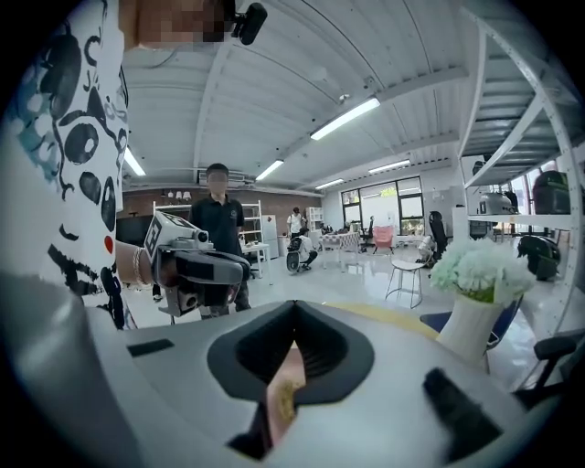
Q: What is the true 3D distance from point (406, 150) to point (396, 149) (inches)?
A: Best guess: 9.9in.
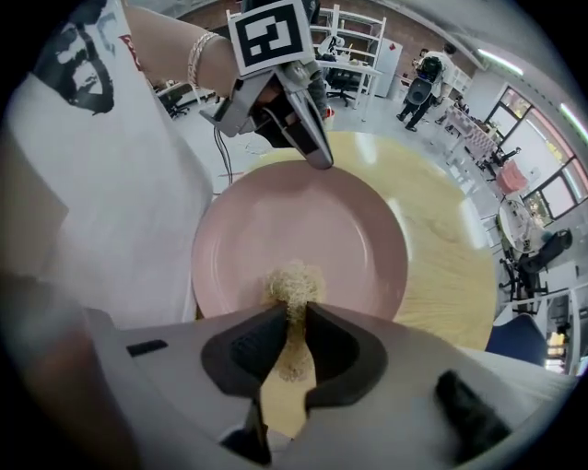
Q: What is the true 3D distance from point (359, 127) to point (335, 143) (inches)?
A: Best guess: 79.4in.
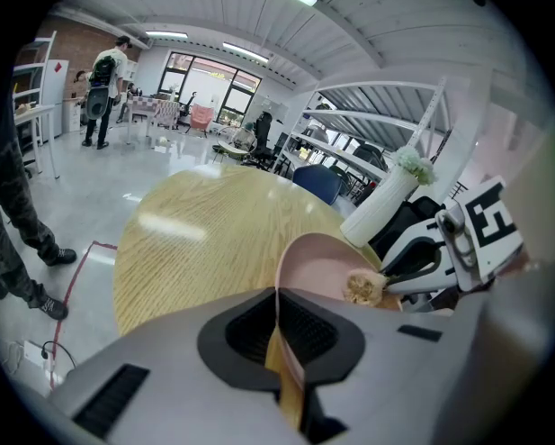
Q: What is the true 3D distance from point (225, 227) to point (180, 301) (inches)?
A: Best guess: 4.2in.
